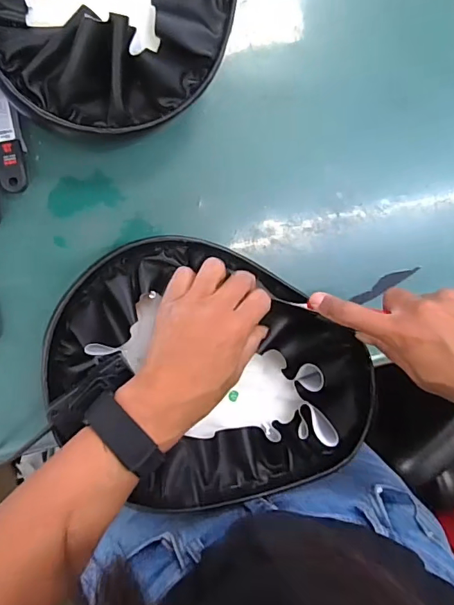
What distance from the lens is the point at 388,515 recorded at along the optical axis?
40.4 cm

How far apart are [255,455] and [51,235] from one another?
278mm

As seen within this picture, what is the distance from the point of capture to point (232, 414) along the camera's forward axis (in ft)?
1.372

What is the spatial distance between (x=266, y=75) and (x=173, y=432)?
0.358 meters

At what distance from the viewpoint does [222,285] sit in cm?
34.7

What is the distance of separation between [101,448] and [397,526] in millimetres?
247

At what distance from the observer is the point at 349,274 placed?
0.484 m

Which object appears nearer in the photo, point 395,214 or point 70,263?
point 70,263

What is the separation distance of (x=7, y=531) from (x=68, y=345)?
15.1 centimetres

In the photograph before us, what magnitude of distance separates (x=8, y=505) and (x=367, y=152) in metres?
0.448

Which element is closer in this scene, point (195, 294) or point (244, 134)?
point (195, 294)

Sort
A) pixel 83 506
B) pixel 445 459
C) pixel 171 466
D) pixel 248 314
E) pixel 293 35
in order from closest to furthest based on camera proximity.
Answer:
pixel 83 506
pixel 248 314
pixel 171 466
pixel 293 35
pixel 445 459

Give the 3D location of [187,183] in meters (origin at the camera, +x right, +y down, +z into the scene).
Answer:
(-0.041, -0.122, 0.449)

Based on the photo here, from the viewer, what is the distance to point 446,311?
1.045ft

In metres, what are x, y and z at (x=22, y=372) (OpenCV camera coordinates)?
(-0.202, 0.068, 0.436)

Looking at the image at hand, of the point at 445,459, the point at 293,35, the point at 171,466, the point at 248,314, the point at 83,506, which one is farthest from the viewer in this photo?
the point at 445,459

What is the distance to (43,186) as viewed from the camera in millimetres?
419

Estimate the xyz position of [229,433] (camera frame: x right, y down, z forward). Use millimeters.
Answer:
(0, 111, 414)

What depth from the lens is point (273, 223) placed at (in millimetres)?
471

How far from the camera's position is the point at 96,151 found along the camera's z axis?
422 millimetres

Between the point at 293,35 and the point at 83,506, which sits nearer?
the point at 83,506

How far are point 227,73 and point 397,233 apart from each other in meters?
0.244

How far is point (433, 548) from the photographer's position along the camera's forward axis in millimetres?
399
